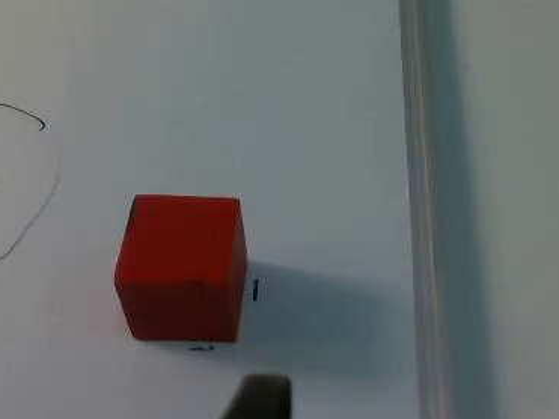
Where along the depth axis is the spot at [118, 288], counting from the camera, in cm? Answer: 39.7 centimetres
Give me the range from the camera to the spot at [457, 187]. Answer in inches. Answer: 19.3 inches
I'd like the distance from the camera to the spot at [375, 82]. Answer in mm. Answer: 539 millimetres
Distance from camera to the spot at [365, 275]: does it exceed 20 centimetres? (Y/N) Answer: Y
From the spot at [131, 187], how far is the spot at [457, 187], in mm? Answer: 174 millimetres
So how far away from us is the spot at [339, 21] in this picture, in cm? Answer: 57.7 centimetres
